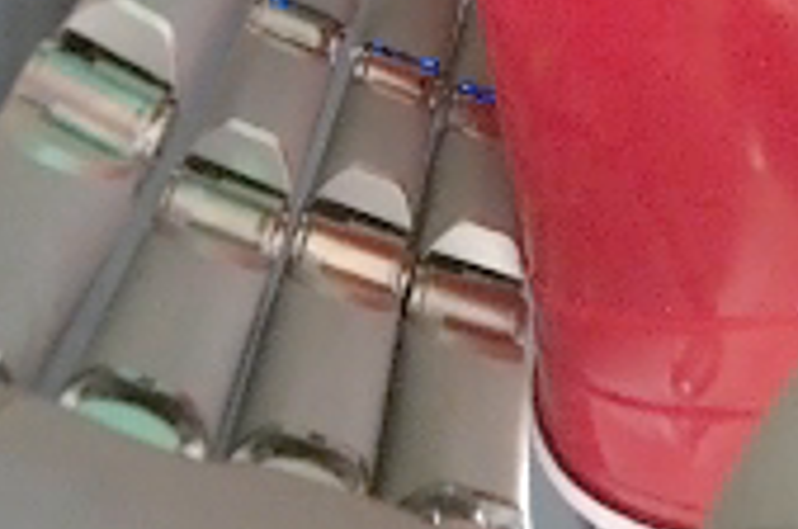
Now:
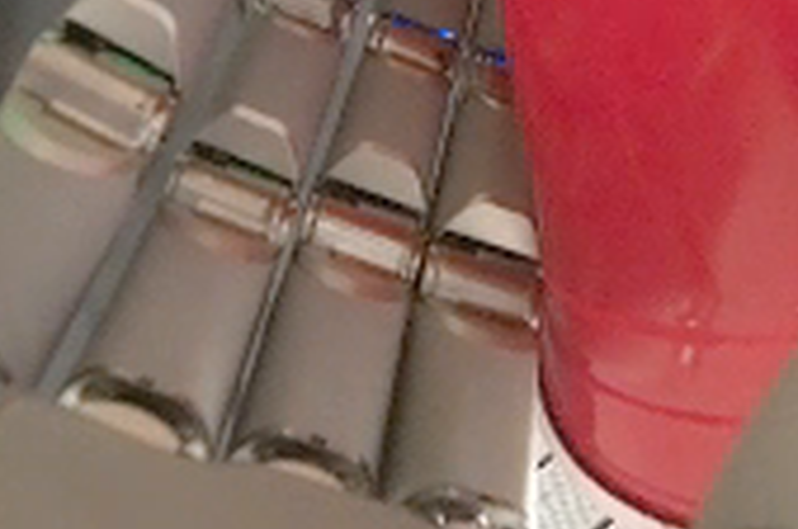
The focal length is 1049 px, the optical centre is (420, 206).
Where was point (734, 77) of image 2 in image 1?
moved
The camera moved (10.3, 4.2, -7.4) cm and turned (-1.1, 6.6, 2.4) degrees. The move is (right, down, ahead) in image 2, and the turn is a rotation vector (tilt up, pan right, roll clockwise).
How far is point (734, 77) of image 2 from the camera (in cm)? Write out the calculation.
Same point in image 1: it moved, so can't triangulate
Depth ≈ 10.7 cm
